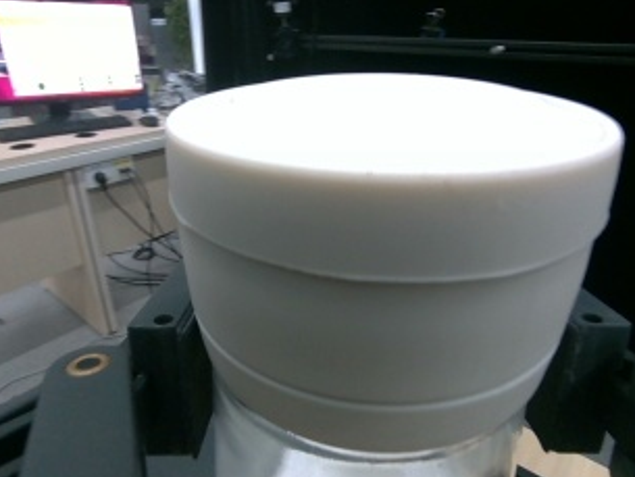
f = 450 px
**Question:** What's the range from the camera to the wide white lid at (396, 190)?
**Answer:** Around 46 mm.

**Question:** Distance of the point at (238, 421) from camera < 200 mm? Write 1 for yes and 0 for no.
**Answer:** 1

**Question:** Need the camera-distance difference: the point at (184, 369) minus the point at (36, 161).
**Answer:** Approximately -1286 mm.

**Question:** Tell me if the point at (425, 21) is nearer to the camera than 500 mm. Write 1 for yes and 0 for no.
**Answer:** 0

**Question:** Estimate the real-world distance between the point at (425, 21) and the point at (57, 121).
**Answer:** Around 1393 mm, point to point.

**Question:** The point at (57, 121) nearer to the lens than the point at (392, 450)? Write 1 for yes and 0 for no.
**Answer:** 0

